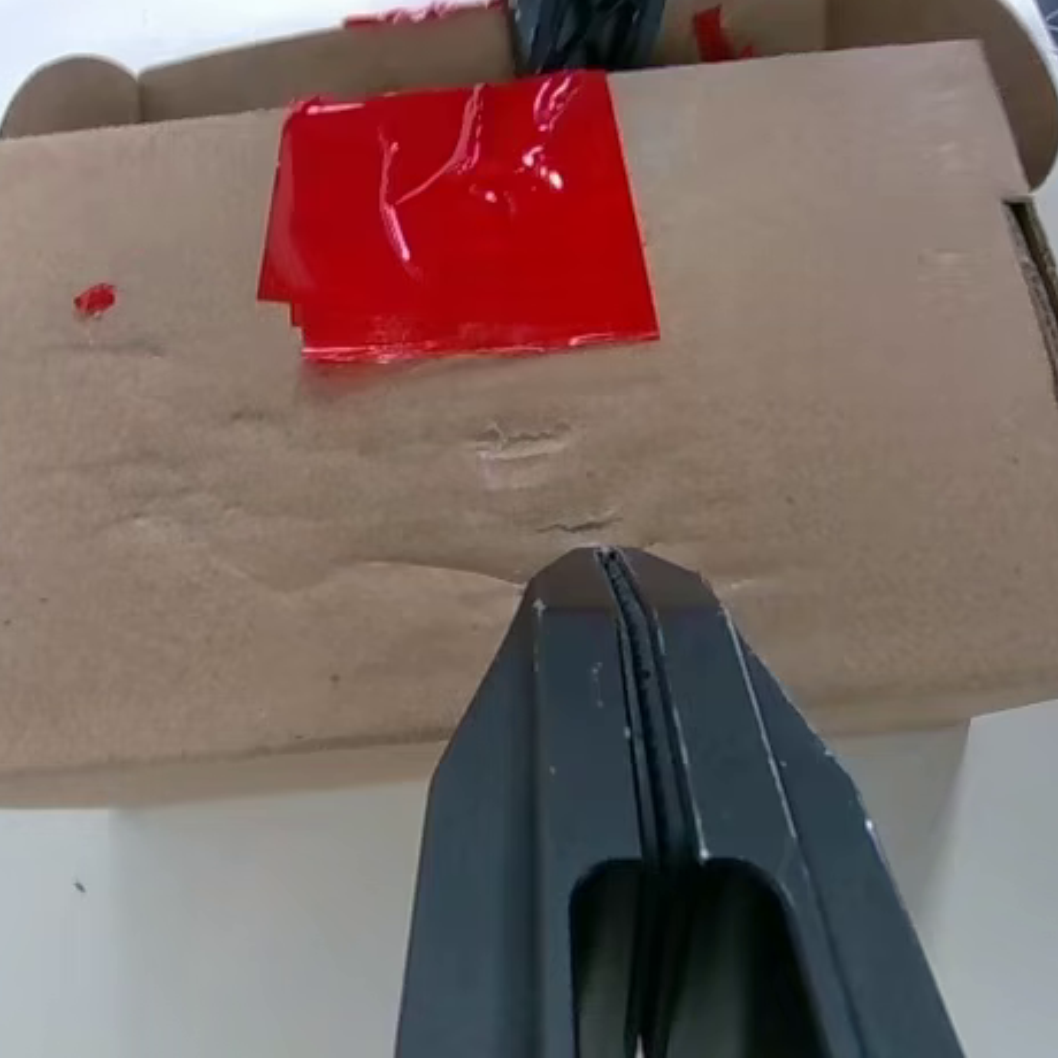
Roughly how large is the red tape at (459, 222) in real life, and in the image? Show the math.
True size: about 4.9 cm
Edge pixels: (266, 244), (632, 203)
Size in pixels = sqrt((632 - 266)^2 + (244 - 203)^2) = 368 px
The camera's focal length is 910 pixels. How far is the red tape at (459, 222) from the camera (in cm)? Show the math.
Distance from the camera = focal length * true size / size in pixels = 910 * 4.9 / 368 = 12.1 cm
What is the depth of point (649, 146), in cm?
12.0
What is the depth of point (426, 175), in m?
0.12
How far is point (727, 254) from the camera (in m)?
0.12
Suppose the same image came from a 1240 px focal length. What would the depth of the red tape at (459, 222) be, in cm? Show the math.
Distance from the camera = focal length * true size / size in pixels = 1240 * 4.9 / 368 = 16.5 cm
